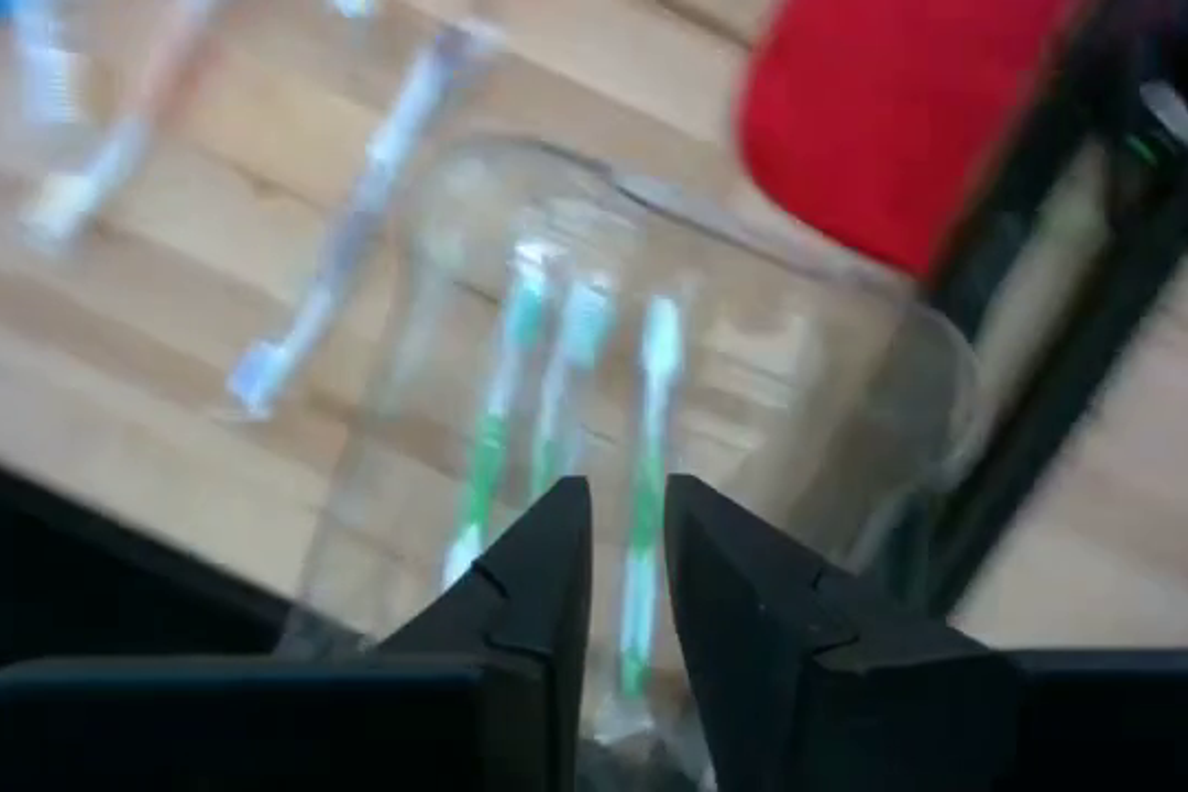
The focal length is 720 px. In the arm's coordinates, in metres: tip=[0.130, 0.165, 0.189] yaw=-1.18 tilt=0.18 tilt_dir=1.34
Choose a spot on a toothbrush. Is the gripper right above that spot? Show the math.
Toothbrush: at (661, 344)
Going straight down, the gripper lands at: (668, 316)
Gap right in the picture ≈ -0.003 m
Gap up in the picture ≈ -0.012 m
Picture right, in the arm's axes = (cos(yaw), sin(yaw)) = (cos(-1.18), sin(-1.18)) = (0.381, -0.925)
Picture up, in the arm's axes = (-sin(yaw), cos(yaw)) = (0.925, 0.381)
Move = gap right × picture right + gap up × picture up = -0.003 × (0.381, -0.925) + (-0.012) × (0.925, 0.381) = (-0.012, -0.002) m
New position = tip + move = (0.130, 0.165) + (-0.012, -0.002) = (0.118, 0.163) m
Length of the move = √((-0.012)² + (-0.002)²) = 0.012 m
Lined up (within 0.02 m)? 0.012 < 0.02, so yes
